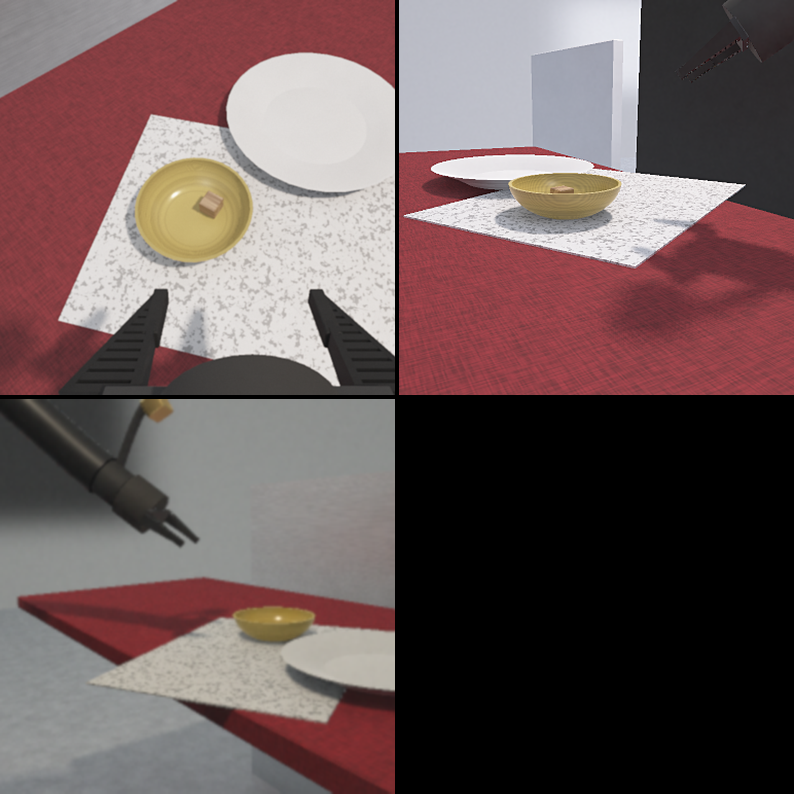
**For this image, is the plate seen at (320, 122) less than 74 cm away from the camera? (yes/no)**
yes

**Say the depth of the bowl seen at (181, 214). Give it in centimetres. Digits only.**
34.7

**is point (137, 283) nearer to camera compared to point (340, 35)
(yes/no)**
yes

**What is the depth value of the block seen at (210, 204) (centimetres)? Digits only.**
32.9

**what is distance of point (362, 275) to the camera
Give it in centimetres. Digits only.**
30.6

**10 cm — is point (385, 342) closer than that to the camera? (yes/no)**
no

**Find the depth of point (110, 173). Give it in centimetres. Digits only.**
38.6

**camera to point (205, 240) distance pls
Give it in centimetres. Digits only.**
33.1

